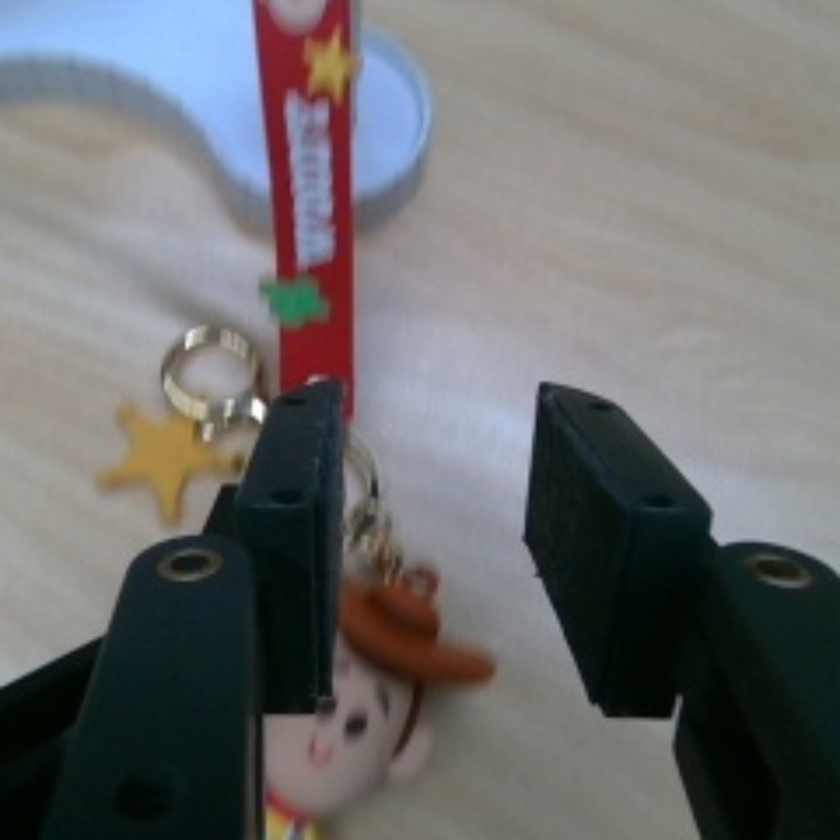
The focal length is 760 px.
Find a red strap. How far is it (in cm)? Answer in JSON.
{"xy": [302, 131], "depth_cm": 12.7}
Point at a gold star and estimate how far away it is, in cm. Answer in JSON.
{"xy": [169, 453], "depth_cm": 17.1}
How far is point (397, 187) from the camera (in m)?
0.190
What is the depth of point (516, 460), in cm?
17.9
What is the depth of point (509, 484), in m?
0.177
